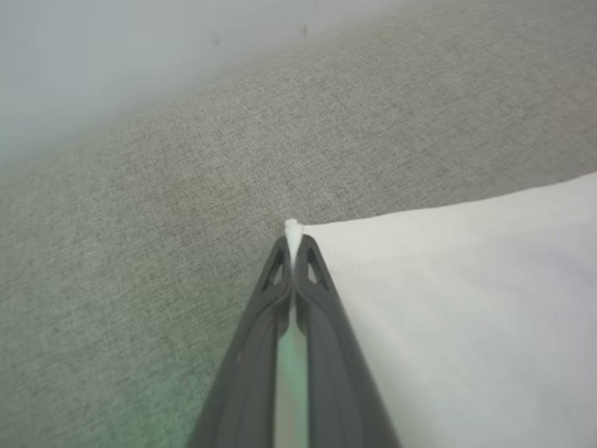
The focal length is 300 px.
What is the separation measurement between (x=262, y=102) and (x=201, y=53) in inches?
5.98

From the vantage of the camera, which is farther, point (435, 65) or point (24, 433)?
point (435, 65)

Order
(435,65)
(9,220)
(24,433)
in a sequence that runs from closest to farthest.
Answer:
1. (24,433)
2. (9,220)
3. (435,65)

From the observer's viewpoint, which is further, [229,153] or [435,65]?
[435,65]

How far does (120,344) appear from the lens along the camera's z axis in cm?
9.3

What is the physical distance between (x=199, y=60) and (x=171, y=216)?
20.0 cm

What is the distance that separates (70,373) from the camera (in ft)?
0.29

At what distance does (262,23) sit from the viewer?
26.4 cm

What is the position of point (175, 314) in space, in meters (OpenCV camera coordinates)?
(-0.041, 0.030, 0.098)

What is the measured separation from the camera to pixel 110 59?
222 millimetres

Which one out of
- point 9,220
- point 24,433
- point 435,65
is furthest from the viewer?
point 435,65

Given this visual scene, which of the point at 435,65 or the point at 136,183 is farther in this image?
the point at 435,65

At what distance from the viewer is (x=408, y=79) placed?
15.2 cm

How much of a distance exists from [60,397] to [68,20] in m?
0.23

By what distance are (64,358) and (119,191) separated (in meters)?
0.07

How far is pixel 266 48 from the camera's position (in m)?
0.28

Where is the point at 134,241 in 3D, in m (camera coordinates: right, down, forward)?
(-0.061, 0.007, 0.110)

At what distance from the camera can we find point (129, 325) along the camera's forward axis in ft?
0.31

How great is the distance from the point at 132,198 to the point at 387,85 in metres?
0.13

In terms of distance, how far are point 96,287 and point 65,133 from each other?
0.21 m

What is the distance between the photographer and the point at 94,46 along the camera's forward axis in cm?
21.0

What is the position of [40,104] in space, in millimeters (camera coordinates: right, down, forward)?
(-194, -90, 217)

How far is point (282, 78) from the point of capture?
0.512ft
